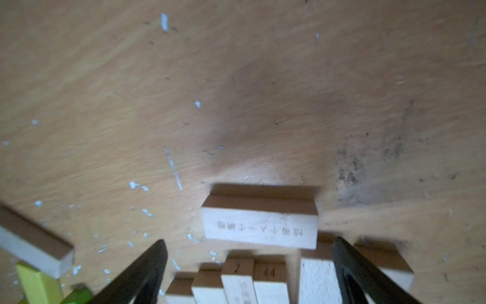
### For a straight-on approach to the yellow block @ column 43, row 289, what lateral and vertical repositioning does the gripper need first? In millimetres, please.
223 left, then 124 down

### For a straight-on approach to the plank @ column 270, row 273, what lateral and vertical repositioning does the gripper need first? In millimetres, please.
19 right, then 42 down

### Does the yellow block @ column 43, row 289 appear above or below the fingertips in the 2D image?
below

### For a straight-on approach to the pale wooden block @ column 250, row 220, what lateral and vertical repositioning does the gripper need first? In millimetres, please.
4 right, then 4 up

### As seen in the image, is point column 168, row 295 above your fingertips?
no

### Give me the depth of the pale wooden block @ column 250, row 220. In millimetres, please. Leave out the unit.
107

